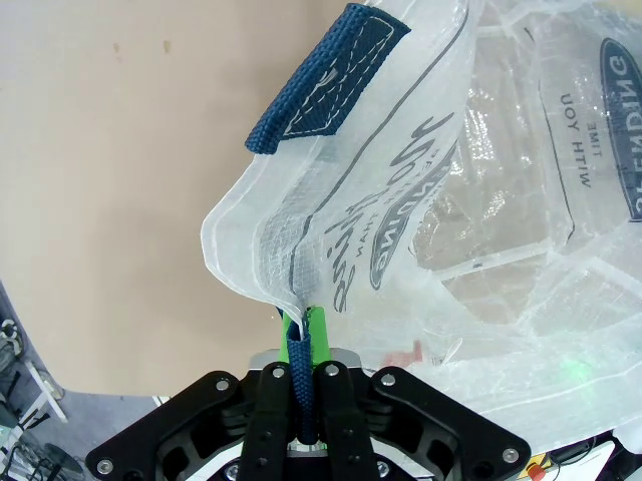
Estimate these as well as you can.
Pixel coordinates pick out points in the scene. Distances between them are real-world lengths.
[request] What distance is there between point 62,414 and point 91,150?
[reply] approximately 208.2 cm
[request] Need depth of point 91,150 from the camera.
[reply] approximately 31.6 cm
[request] Estimate how far from the lens point 62,414 is.
[reply] approximately 160.8 cm
[request] How far back from the lens is point 518,445?
[reply] approximately 7.5 cm
